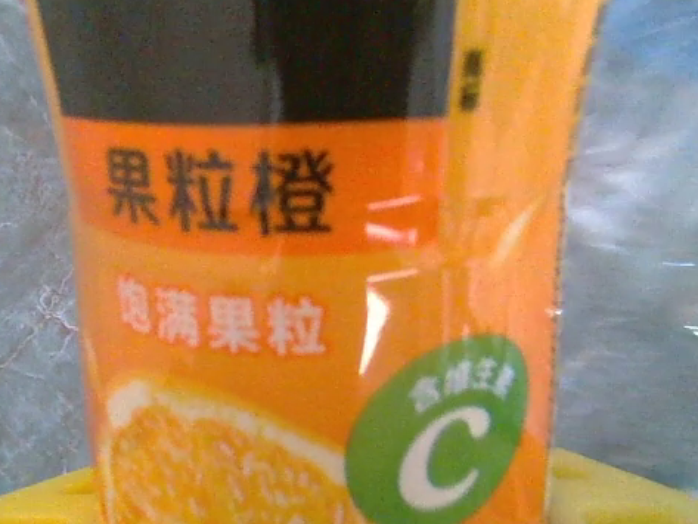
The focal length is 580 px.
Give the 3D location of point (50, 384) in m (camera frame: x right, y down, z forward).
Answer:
(-0.099, 0.041, 0.186)

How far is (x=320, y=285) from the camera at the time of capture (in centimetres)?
4.9

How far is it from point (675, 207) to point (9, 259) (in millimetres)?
212

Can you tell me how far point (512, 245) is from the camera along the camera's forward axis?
5.5cm

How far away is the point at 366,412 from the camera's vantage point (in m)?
0.051

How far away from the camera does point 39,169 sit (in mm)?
182

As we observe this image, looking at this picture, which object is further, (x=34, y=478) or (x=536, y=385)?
(x=34, y=478)

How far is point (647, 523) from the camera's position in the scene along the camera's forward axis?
0.236 feet

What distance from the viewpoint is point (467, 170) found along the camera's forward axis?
51 millimetres

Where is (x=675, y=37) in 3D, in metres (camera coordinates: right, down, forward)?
(0.099, -0.068, 0.181)

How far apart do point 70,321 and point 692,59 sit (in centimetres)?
21.2

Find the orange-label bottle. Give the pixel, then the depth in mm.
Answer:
[320,347], 50 mm

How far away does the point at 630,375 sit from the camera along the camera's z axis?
0.187 meters

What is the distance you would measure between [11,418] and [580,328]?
0.188 m

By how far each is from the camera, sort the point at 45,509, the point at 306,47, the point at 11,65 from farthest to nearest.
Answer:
the point at 11,65, the point at 45,509, the point at 306,47

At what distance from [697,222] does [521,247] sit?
6.19 inches

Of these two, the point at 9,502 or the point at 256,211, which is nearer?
the point at 256,211

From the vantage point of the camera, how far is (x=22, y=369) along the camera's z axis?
7.31 inches
